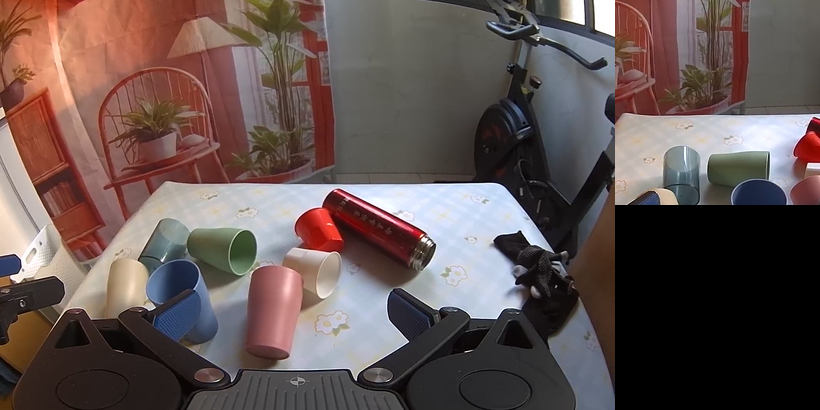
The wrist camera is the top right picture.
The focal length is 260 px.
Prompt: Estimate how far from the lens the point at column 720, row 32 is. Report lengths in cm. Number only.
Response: 111.9

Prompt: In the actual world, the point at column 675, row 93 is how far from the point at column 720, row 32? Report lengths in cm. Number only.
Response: 33.4

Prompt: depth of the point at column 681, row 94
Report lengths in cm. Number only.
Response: 112.4

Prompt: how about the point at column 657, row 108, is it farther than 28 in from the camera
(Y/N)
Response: Y

